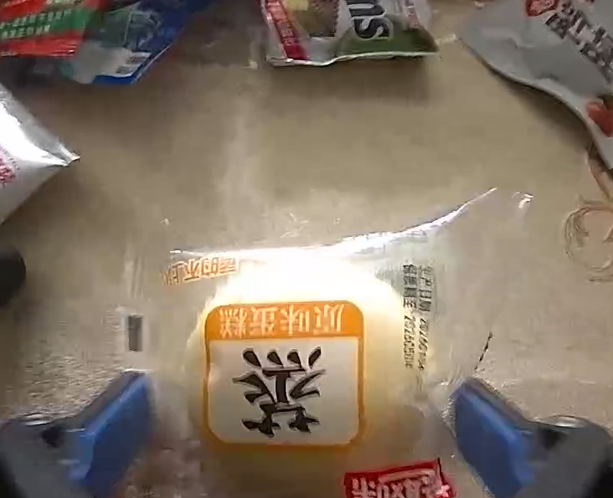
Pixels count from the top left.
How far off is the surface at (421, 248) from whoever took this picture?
12.5 cm
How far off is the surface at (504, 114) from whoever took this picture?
20.1 cm
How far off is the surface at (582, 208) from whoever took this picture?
18.7 cm
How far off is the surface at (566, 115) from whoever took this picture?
20.1 cm
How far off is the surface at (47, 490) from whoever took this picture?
7.1 cm
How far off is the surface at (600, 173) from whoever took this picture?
19.2 cm
